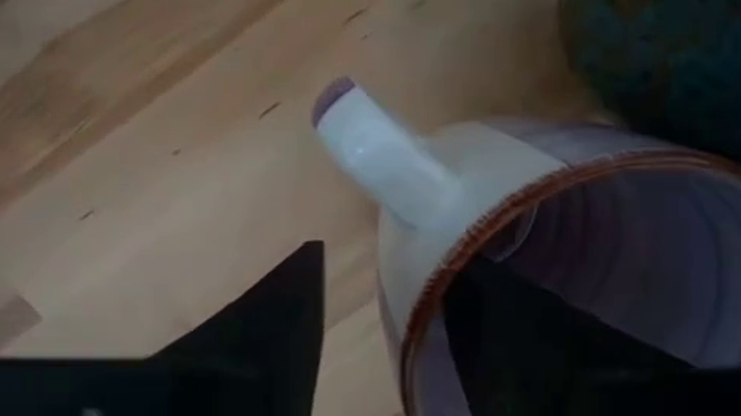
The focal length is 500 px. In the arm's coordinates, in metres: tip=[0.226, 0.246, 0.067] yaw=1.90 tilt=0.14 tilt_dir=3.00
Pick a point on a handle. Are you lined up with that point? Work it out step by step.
Handle: pixel (378, 152)
Spot straight below the gripper: (391, 268)
Gap right in the image ≈ -0.004 m
Gap up in the image ≈ 0.027 m
Image right, in the arm's axes = (cos(yaw), sin(yaw)) = (cos(1.90), sin(1.90)) = (-0.323, 0.946)
Image up, in the arm's axes = (-sin(yaw), cos(yaw)) = (-0.946, -0.323)
Move = gap right × image right + gap up × image up = -0.004 × (-0.323, 0.946) + 0.027 × (-0.946, -0.323) = (-0.024, -0.013) m
Goal = tip + move = (0.226, 0.246) + (-0.024, -0.013) = (0.202, 0.233) m
Distance to move = √((-0.024)² + (-0.013)²) = 0.027 m
Lined up (within 0.02 m)? 0.027 ≥ 0.02, so no
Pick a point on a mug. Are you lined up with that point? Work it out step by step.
Mug: pixel (628, 220)
Spot straight below the gripper: (391, 268)
Gap right in the image ≈ 0.068 m
Gap up in the image ≈ 0.003 m
Image right, in the arm's axes = (cos(yaw), sin(yaw)) = (cos(1.90), sin(1.90)) = (-0.323, 0.946)
Image up, in the arm's axes = (-sin(yaw), cos(yaw)) = (-0.946, -0.323)
Move = gap right × image right + gap up × image up = 0.068 × (-0.323, 0.946) + 0.003 × (-0.946, -0.323) = (-0.025, 0.063) m
Goal = tip + move = (0.226, 0.246) + (-0.025, 0.063) = (0.201, 0.309) m
Distance to move = √((-0.025)² + 0.063²) = 0.068 m
Lined up (within 0.02 m)? 0.068 ≥ 0.02, so no
